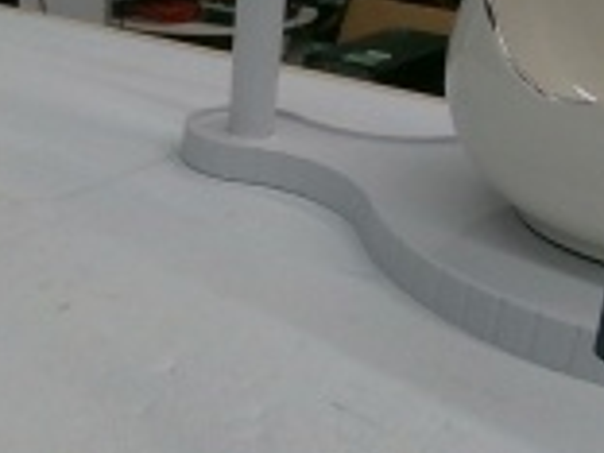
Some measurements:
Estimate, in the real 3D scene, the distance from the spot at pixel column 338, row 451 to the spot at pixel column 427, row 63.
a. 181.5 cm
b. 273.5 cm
a
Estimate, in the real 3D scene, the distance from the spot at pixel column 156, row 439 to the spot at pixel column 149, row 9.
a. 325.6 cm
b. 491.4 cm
a
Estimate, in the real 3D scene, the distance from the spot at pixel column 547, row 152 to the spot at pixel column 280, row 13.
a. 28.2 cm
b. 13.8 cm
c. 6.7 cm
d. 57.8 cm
b
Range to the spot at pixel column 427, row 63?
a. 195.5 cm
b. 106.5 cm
a
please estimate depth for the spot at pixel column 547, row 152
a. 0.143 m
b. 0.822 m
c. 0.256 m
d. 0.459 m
c
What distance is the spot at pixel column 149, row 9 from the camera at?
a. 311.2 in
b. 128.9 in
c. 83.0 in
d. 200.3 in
b
